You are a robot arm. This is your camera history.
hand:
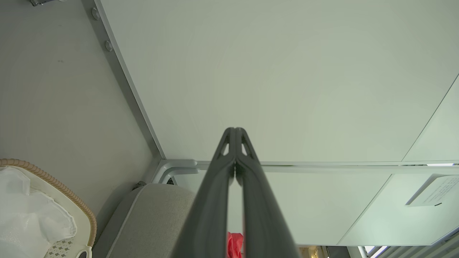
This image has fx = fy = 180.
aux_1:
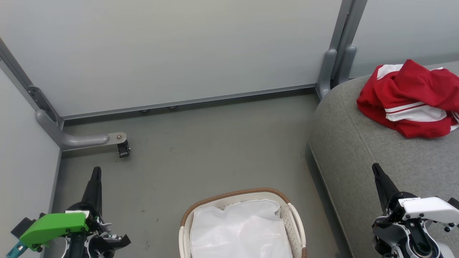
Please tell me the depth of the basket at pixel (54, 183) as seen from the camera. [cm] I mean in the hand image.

30.6

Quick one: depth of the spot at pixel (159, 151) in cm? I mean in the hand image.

91.9

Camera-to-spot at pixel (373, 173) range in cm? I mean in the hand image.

85.0

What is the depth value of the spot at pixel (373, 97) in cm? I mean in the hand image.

62.1

